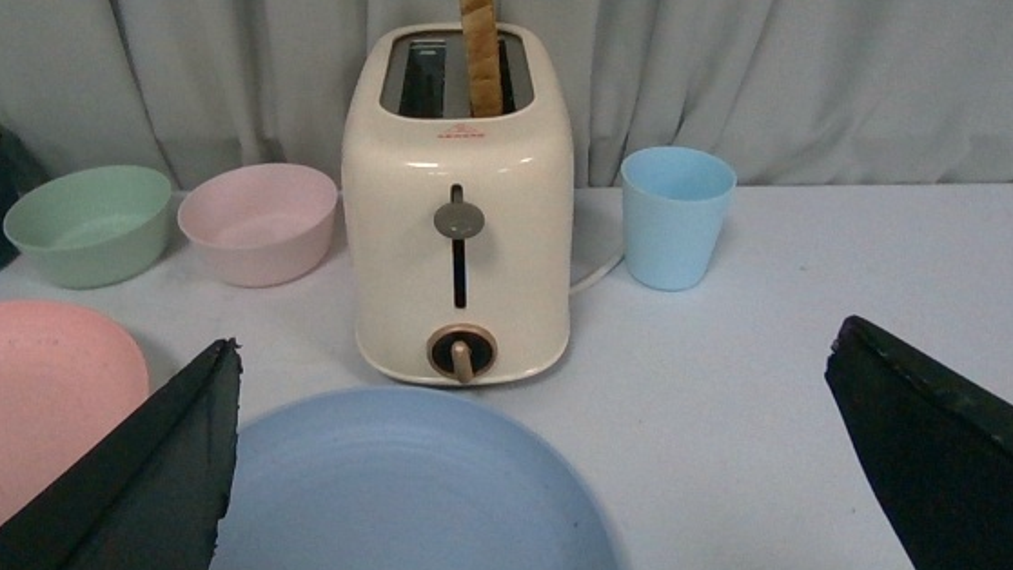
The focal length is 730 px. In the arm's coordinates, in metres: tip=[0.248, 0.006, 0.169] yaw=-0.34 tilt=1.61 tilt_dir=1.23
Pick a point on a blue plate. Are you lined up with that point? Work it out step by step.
Blue plate: at (407, 498)
Spot straight below the gripper: below the image
Gap right in the image ≈ -0.035 m
Gap up in the image ≈ 0.169 m
Image right, in the arm's axes = (cos(yaw), sin(yaw)) = (cos(-0.34), sin(-0.34)) = (0.943, -0.333)
Image up, in the arm's axes = (-sin(yaw), cos(yaw)) = (0.333, 0.943)
Move = gap right × image right + gap up × image up = -0.035 × (0.943, -0.333) + 0.169 × (0.333, 0.943) = (0.023, 0.171) m
New position = tip + move = (0.248, 0.006) + (0.023, 0.171) = (0.271, 0.177) m
Distance to move = √(0.023² + 0.171²) = 0.173 m
Lined up (within 0.02 m)? 0.173 ≥ 0.02, so no
